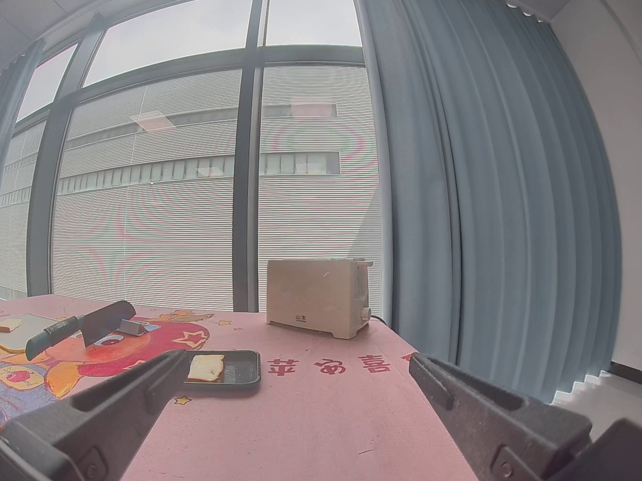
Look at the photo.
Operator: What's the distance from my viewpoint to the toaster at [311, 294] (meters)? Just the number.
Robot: 0.498
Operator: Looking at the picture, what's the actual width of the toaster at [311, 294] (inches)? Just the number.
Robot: 5.9
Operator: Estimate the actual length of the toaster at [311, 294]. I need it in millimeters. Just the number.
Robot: 238
